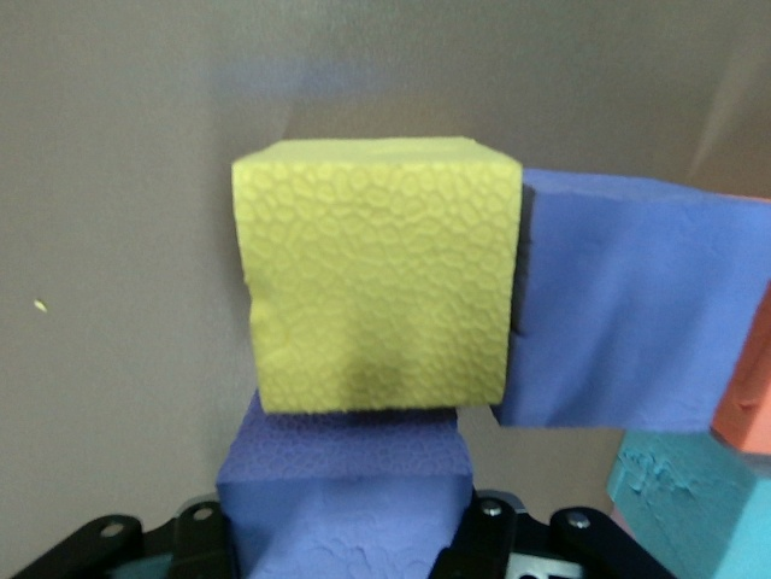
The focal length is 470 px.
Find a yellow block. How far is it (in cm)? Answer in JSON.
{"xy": [376, 275], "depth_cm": 9.9}
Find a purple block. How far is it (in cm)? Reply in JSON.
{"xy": [347, 502], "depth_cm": 11.0}
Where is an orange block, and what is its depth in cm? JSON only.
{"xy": [746, 386], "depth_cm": 12.5}
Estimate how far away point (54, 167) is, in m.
0.148
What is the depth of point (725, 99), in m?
0.149
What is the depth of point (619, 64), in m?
0.144
